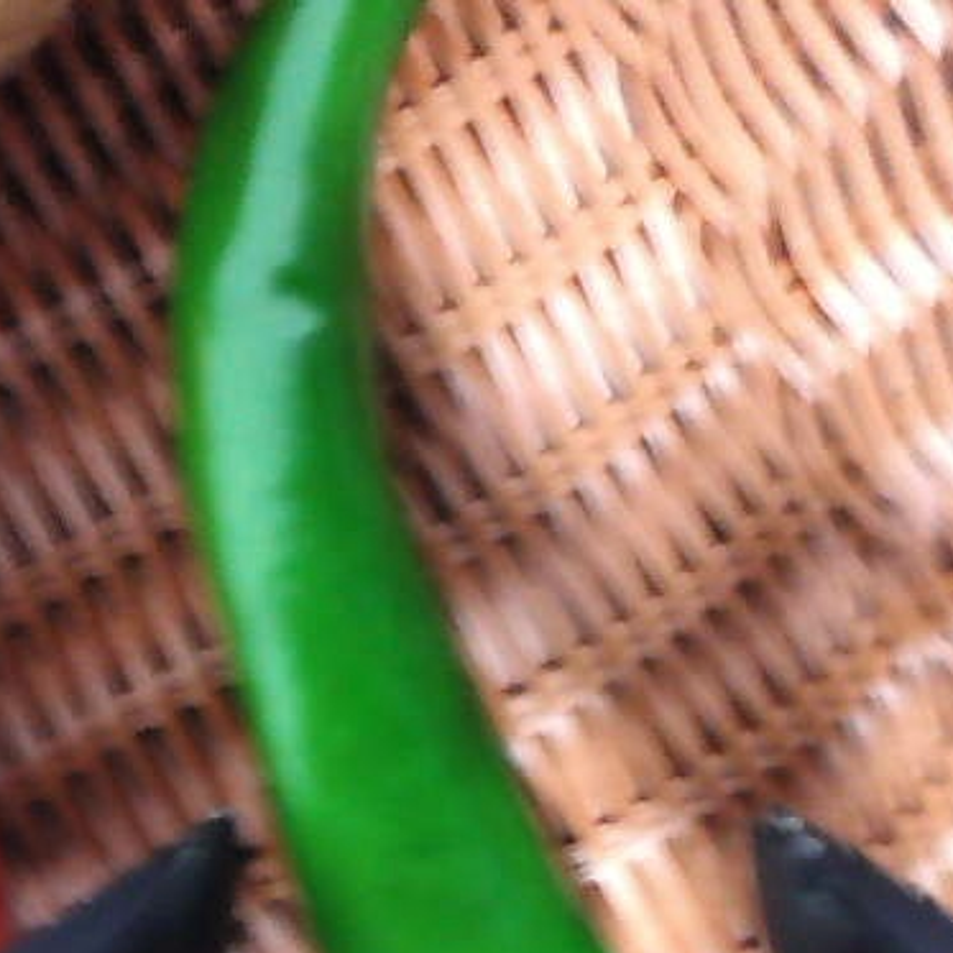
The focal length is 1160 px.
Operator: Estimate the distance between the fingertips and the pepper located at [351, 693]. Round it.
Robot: Roughly 0.03 m
